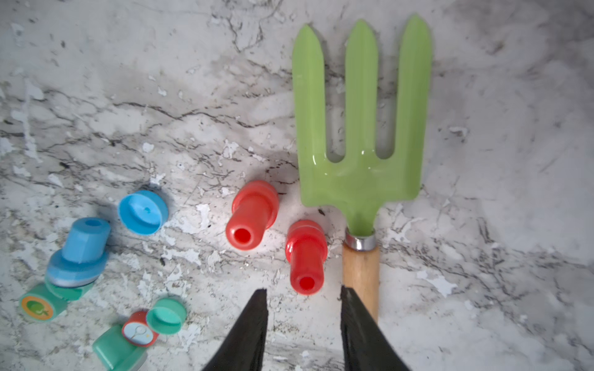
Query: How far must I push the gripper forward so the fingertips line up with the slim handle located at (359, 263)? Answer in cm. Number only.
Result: 2.7
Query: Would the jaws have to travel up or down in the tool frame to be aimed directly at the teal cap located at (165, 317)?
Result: down
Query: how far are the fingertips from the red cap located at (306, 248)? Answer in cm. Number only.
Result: 2.7
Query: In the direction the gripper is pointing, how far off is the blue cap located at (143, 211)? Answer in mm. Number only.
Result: 49
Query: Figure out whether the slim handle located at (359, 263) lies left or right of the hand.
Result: right
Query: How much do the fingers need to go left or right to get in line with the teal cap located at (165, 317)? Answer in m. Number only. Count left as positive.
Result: +0.104
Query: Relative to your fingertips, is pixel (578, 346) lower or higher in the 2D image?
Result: lower
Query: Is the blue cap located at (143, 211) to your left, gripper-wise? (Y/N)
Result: Y
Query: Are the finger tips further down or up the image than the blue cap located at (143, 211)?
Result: down
